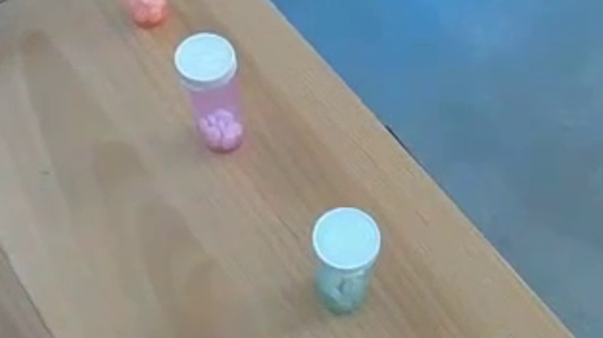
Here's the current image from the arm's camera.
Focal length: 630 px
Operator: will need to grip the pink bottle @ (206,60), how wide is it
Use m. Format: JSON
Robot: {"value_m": 0.022}
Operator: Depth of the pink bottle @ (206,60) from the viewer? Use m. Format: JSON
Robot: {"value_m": 0.272}
